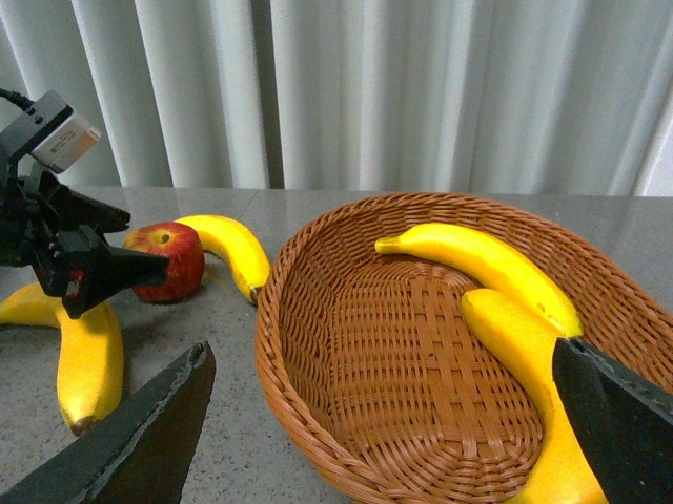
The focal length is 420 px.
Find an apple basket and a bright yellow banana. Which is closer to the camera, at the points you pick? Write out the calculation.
Apple basket: at (395, 403), depth: about 27.1 cm
Bright yellow banana: at (475, 252), depth: about 37.3 cm
Compare the depths: 27.1 < 37.3
Closer to the camera: apple basket
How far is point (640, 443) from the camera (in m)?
0.075
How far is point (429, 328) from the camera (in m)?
0.335
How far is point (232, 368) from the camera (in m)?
0.312
